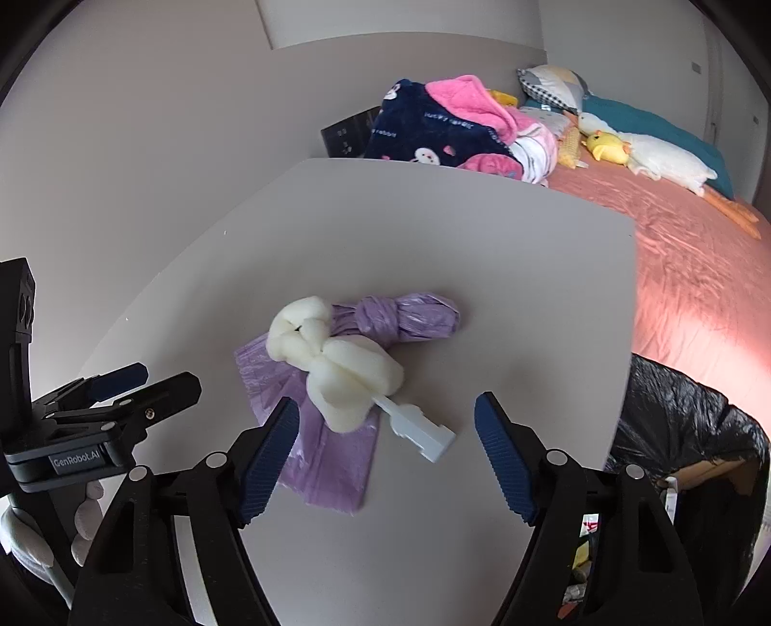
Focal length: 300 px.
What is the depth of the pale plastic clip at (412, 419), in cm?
14.1
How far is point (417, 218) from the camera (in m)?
0.26
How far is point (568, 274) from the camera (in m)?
0.19
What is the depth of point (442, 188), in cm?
28.6
